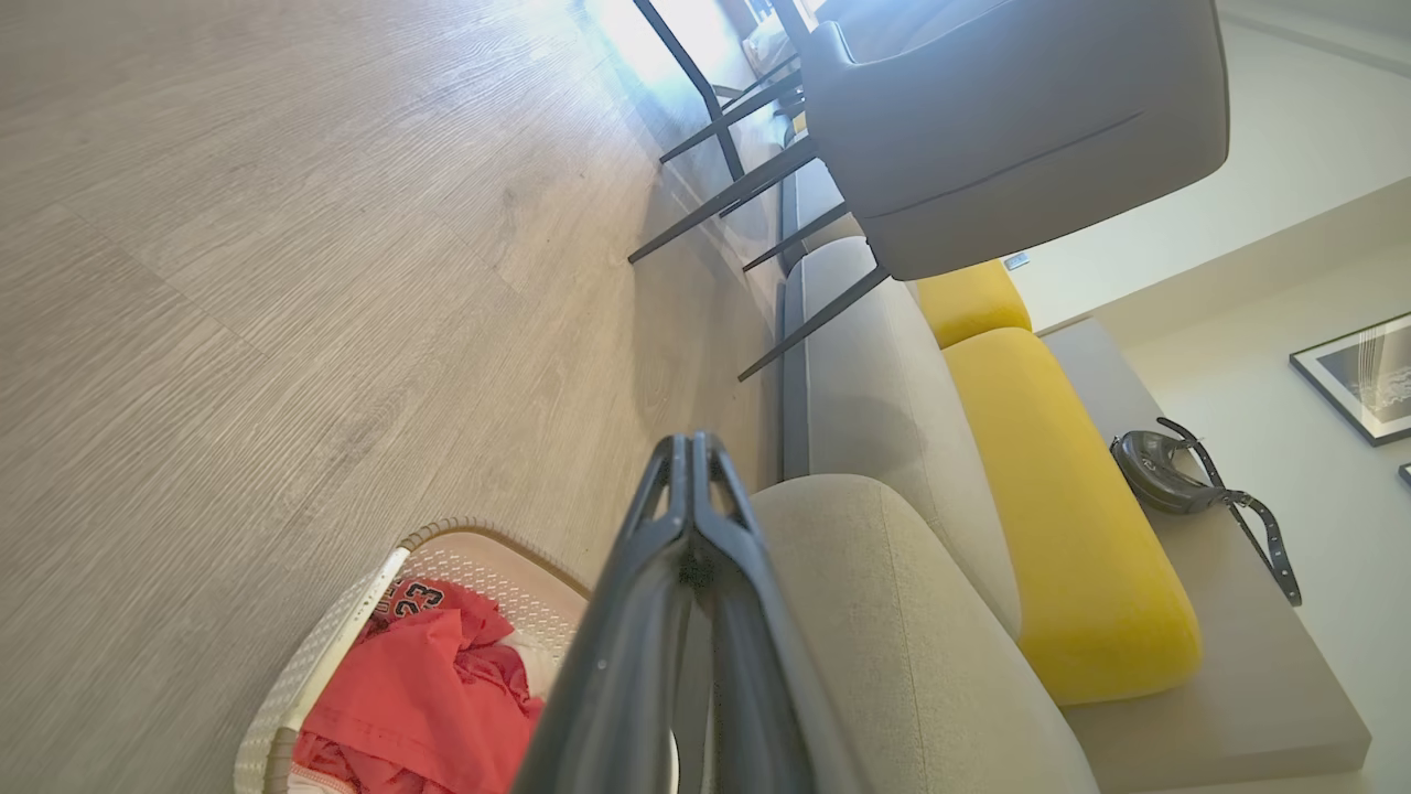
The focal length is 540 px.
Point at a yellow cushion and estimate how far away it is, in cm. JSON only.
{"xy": [1109, 632], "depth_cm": 121.6}
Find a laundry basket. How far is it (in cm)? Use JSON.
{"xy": [458, 553], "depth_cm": 43.7}
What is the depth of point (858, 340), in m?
1.34
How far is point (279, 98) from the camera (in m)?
0.60
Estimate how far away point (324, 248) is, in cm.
57.5
